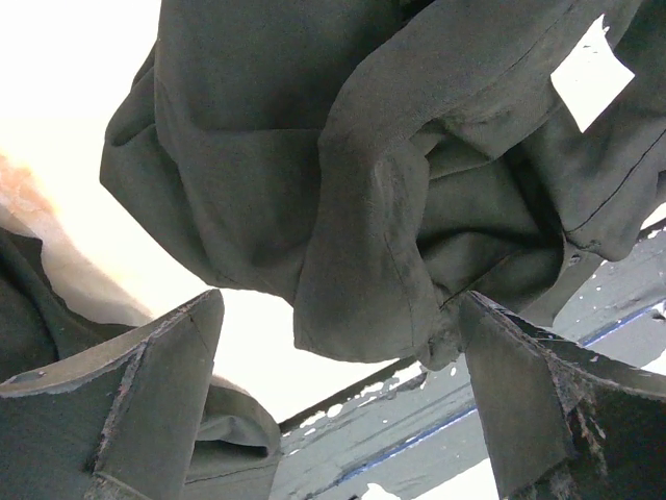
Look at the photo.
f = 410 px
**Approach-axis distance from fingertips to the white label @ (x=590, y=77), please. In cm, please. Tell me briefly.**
Roughly 6.9 centimetres.

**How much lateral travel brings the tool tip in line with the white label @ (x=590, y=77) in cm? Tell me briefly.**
9.5 centimetres to the right to line up with the white label @ (x=590, y=77).

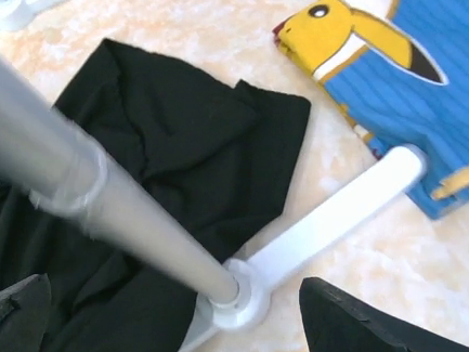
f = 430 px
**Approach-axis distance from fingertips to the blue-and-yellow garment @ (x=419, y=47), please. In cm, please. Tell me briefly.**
Roughly 26.3 centimetres.

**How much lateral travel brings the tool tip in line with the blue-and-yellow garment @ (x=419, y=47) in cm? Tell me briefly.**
20.4 centimetres to the right to line up with the blue-and-yellow garment @ (x=419, y=47).

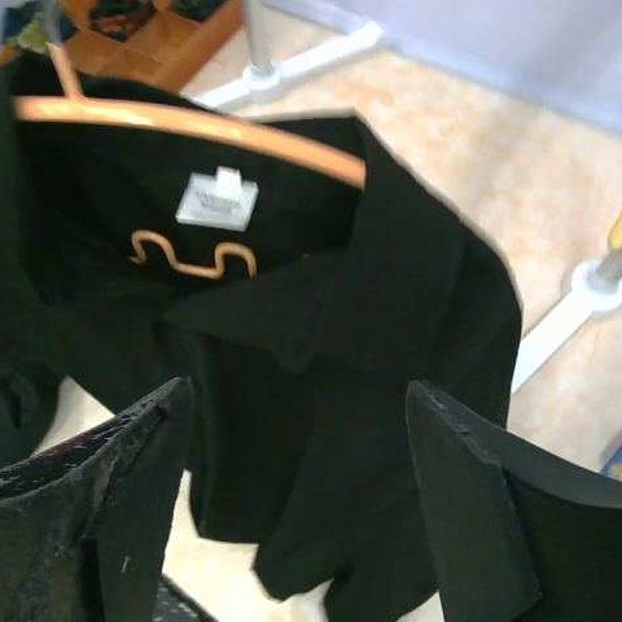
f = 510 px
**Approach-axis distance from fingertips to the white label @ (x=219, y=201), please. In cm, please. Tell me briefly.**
Roughly 10.9 centimetres.

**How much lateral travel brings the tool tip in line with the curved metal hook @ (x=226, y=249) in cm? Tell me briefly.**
3.9 centimetres to the left to line up with the curved metal hook @ (x=226, y=249).

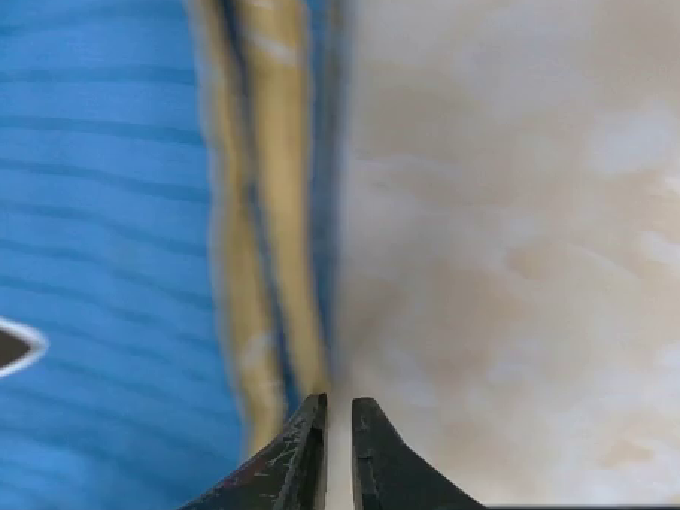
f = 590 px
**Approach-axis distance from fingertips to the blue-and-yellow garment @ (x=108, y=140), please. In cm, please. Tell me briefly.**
Roughly 4.4 centimetres.

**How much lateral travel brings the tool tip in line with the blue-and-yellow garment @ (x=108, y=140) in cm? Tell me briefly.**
5.5 centimetres to the left to line up with the blue-and-yellow garment @ (x=108, y=140).

